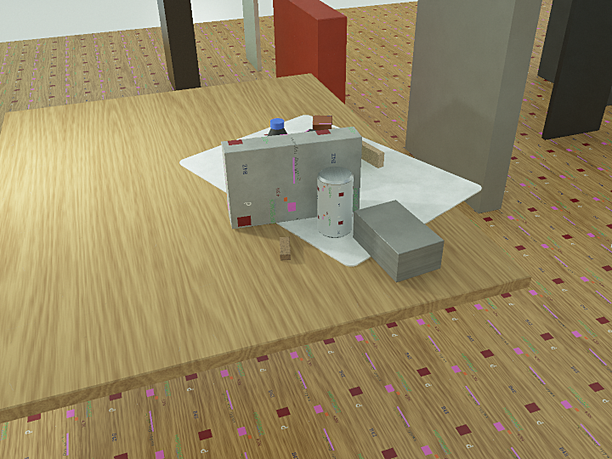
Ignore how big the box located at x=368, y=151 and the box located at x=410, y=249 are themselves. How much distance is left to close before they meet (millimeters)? 241 mm
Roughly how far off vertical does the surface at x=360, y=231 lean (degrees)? 0 degrees
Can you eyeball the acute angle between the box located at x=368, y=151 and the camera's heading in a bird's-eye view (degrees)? 33 degrees
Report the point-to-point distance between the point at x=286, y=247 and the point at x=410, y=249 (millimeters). 231 mm
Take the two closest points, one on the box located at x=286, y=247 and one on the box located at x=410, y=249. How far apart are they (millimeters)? 120 mm
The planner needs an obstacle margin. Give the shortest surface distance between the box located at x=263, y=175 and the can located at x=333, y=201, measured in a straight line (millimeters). 19 mm
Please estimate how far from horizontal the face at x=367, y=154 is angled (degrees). 89 degrees
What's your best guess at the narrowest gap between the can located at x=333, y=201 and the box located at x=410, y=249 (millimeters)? 11 mm
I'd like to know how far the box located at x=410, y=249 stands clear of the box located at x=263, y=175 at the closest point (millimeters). 78 mm
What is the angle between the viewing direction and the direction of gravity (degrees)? 56 degrees
